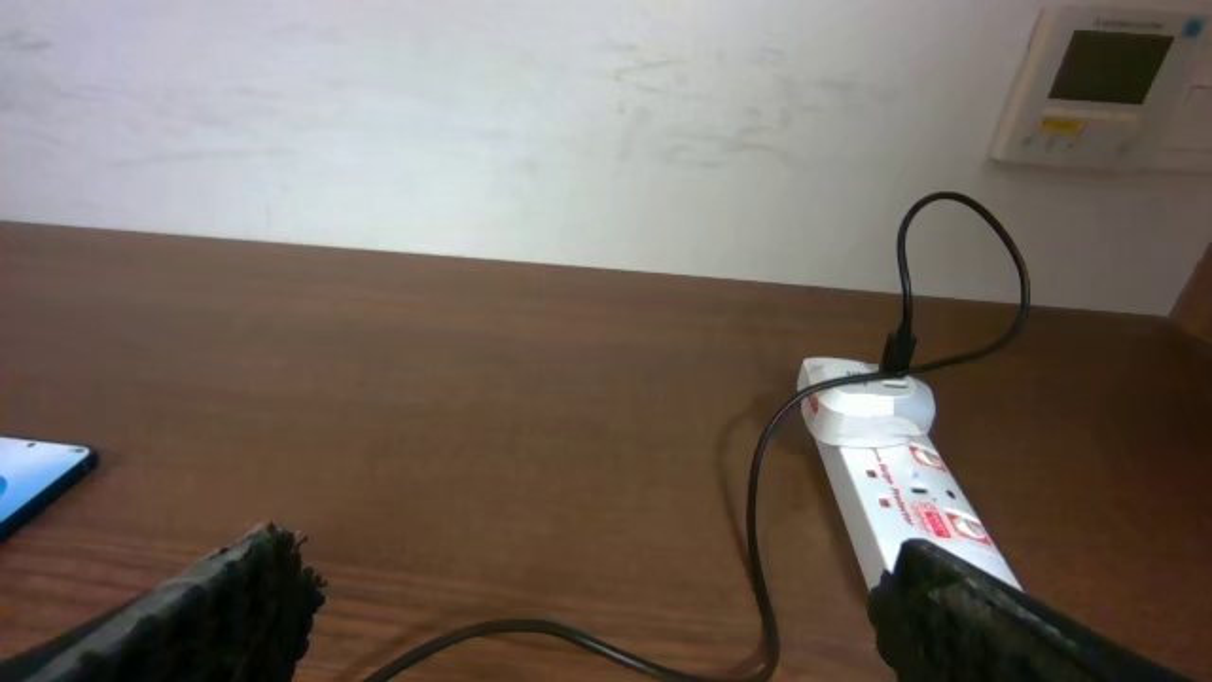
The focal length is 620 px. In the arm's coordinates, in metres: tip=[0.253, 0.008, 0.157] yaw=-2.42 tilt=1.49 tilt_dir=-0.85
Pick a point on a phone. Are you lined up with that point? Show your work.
Phone: pixel (44, 466)
Going straight down, the gripper lands: below the picture
Gap right in the picture ≈ -0.289 m
Gap up in the picture ≈ 0.182 m
Picture right, in the arm's axes = (cos(yaw), sin(yaw)) = (cos(-2.42), sin(-2.42)) = (-0.751, -0.661)
Picture up, in the arm's axes = (-sin(yaw), cos(yaw)) = (0.661, -0.751)
Move = gap right × picture right + gap up × picture up = -0.289 × (-0.751, -0.661) + 0.182 × (0.661, -0.751) = (0.337, 0.054) m
New position = tip + move = (0.253, 0.008) + (0.337, 0.054) = (0.590, 0.062) m
Length of the move = √(0.337² + 0.054²) = 0.341 m
Lined up (within 0.02 m)? 0.341 ≥ 0.02, so no
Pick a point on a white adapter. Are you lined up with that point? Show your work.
White adapter: pixel (898, 493)
Going straight down, the gripper lands: below the picture
Gap right in the picture ≈ 0.165 m
Gap up in the picture ≈ 0.180 m
Picture right, in the arm's axes = (cos(yaw), sin(yaw)) = (cos(-2.42), sin(-2.42)) = (-0.751, -0.661)
Picture up, in the arm's axes = (-sin(yaw), cos(yaw)) = (0.661, -0.751)
Move = gap right × picture right + gap up × picture up = 0.165 × (-0.751, -0.661) + 0.180 × (0.661, -0.751) = (-0.005, -0.244) m
New position = tip + move = (0.253, 0.008) + (-0.005, -0.244) = (0.248, -0.236) m
Length of the move = √((-0.005)² + (-0.244)²) = 0.244 m
Lined up (within 0.02 m)? 0.244 ≥ 0.02, so no
